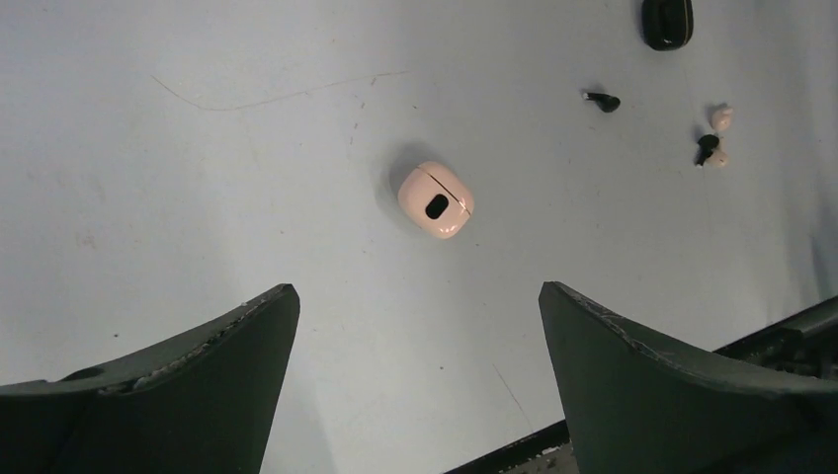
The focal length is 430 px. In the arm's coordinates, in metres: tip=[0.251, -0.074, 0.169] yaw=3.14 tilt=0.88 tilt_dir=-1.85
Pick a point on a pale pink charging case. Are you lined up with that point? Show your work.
Pale pink charging case: pixel (435, 197)
Where the gripper would land if lowered straight down: (348, 257)
Gap right in the picture ≈ 0.058 m
Gap up in the picture ≈ 0.043 m
Picture right, in the arm's axes = (cos(yaw), sin(yaw)) = (cos(3.14), sin(3.14)) = (-1.000, 0.002)
Picture up, in the arm's axes = (-sin(yaw), cos(yaw)) = (-0.002, -1.000)
Move = gap right × picture right + gap up × picture up = 0.058 × (-1.000, 0.002) + 0.043 × (-0.002, -1.000) = (-0.058, -0.043) m
New position = tip + move = (0.251, -0.074) + (-0.058, -0.043) = (0.193, -0.117) m
Distance to move = √((-0.058)² + (-0.043)²) = 0.072 m
Lined up (within 0.02 m)? 0.072 ≥ 0.02, so no
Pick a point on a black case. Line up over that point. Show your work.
Black case: pixel (658, 25)
Where the gripper would land if lowered straight down: (348, 257)
Gap right in the picture ≈ 0.267 m
Gap up in the picture ≈ 0.195 m
Picture right, in the arm's axes = (cos(yaw), sin(yaw)) = (cos(3.14), sin(3.14)) = (-1.000, 0.002)
Picture up, in the arm's axes = (-sin(yaw), cos(yaw)) = (-0.002, -1.000)
Move = gap right × picture right + gap up × picture up = 0.267 × (-1.000, 0.002) + 0.195 × (-0.002, -1.000) = (-0.267, -0.194) m
New position = tip + move = (0.251, -0.074) + (-0.267, -0.194) = (-0.016, -0.268) m
Distance to move = √((-0.267)² + (-0.194)²) = 0.330 m
Lined up before the move (within 0.02 m)? 0.330 ≥ 0.02, so no
